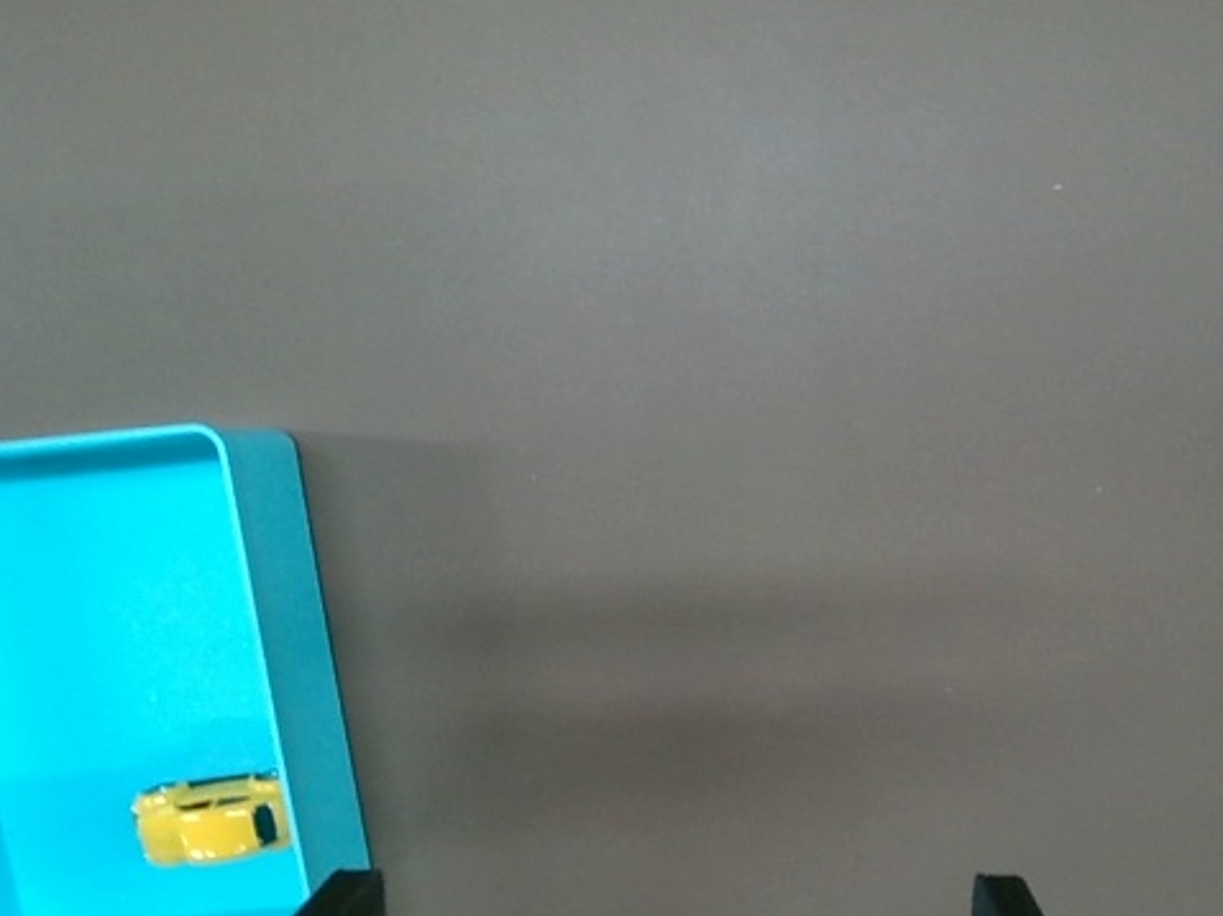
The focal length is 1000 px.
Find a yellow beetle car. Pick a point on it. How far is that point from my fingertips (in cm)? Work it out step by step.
Where the fingertips would meet: pixel (685, 895), depth ≈ 16.4 cm
Yellow beetle car: pixel (213, 817), depth ≈ 58.4 cm
Forward = object depth − fingertip depth = 58.4 − 16.4 = 42.0 cm
Right of the fingertips ≈ -30.7 cm
Down from the fingertips ≈ 11.4 cm
Distance = √(forward² + right² + down²) = √(42.0² + (-30.7)² + 11.4²) = 53.3 cm
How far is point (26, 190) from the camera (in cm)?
55.6
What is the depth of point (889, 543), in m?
0.606
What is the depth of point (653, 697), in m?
0.618
